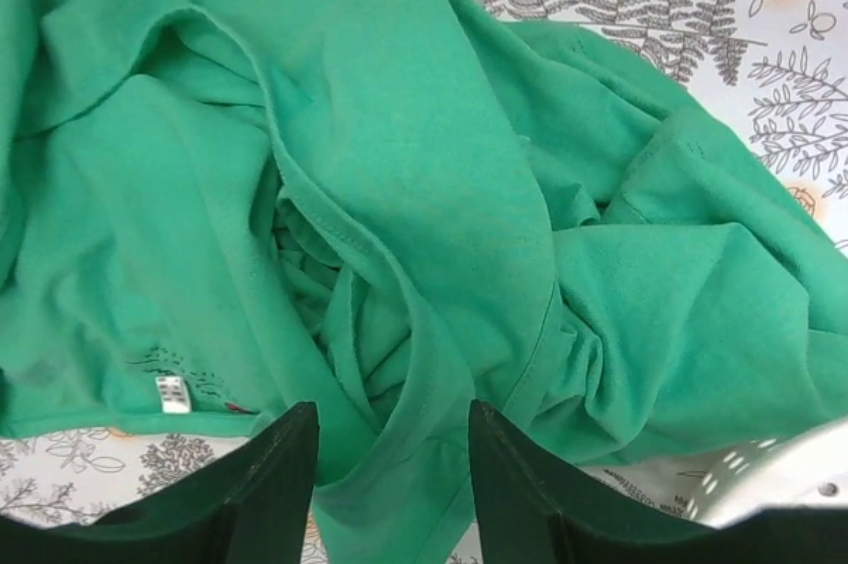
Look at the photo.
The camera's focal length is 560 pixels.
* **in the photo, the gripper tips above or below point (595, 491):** above
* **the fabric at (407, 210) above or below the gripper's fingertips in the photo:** above
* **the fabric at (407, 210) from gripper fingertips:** 5.7 cm
